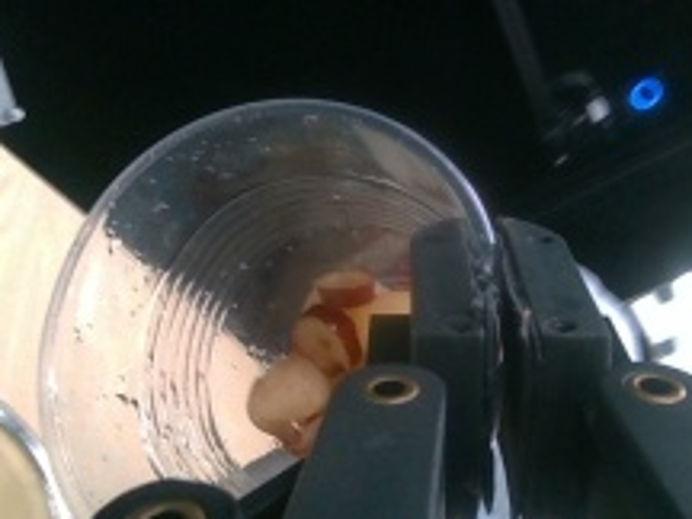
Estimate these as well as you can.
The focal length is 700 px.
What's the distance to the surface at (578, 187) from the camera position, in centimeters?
130.6 cm
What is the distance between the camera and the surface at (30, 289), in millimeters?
415 mm
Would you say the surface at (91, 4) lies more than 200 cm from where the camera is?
no
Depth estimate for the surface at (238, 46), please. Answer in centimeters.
110.5 cm
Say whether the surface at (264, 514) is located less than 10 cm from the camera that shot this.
yes
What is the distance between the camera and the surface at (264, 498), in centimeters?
6.7 cm
